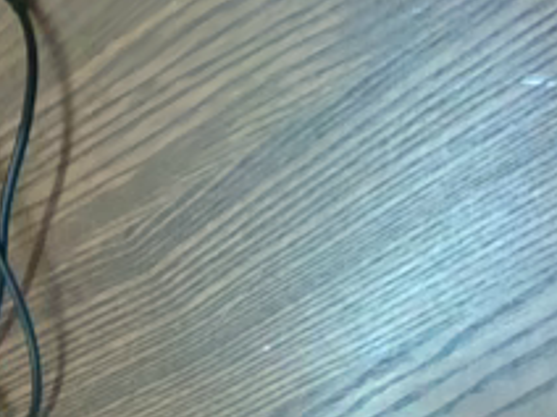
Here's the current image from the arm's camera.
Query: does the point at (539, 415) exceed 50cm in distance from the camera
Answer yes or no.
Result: No.
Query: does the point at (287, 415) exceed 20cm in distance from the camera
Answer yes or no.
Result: Yes.
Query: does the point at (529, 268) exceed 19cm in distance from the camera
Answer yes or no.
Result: Yes.
